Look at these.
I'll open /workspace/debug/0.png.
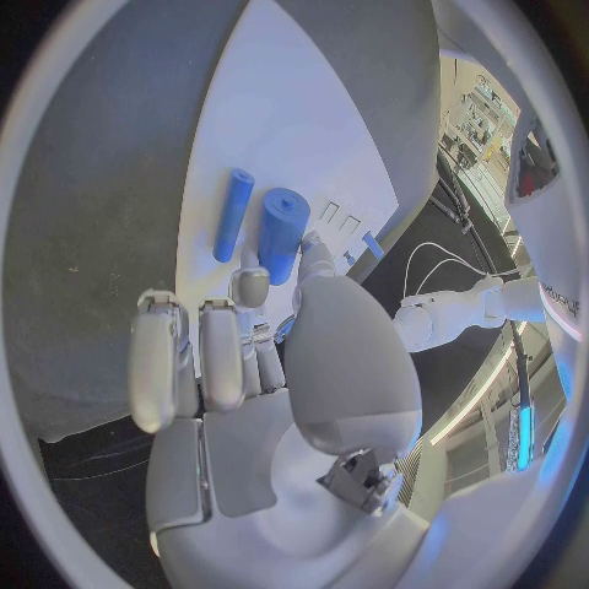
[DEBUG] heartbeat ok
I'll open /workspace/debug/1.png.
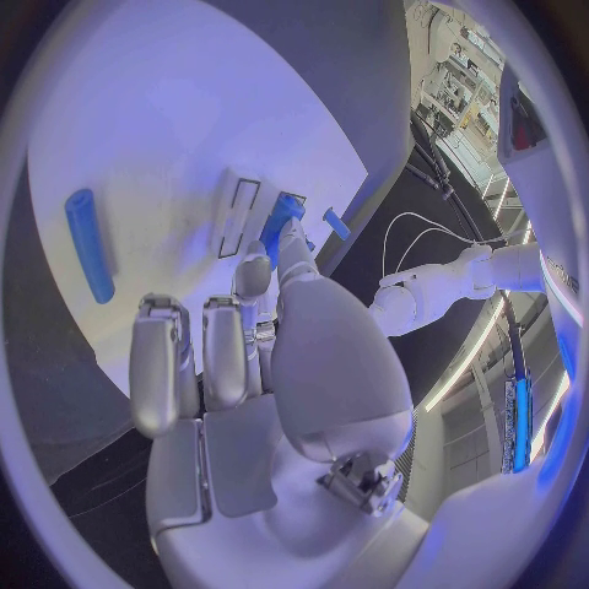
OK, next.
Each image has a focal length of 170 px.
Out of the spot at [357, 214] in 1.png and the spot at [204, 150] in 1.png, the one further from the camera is the spot at [357, 214] in 1.png.
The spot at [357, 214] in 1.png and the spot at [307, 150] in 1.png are 33.9 cm apart.
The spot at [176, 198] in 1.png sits 7.7 cm from the camera.
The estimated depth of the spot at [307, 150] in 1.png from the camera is 12.8 cm.
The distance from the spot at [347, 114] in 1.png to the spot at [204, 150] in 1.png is 14.8 cm.
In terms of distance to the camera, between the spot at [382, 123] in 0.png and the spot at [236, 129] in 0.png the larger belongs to the spot at [382, 123] in 0.png.
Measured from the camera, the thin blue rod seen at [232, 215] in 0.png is 8.9 cm away.
